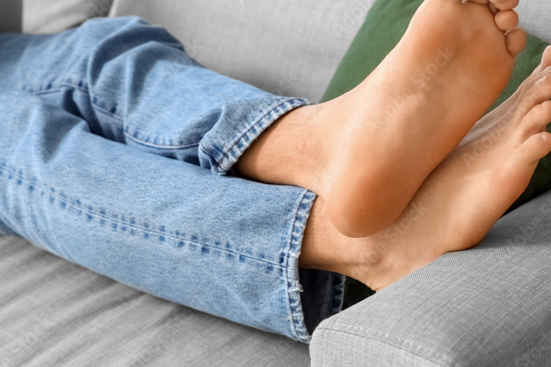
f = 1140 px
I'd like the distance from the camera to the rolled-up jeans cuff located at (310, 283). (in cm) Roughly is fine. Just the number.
117

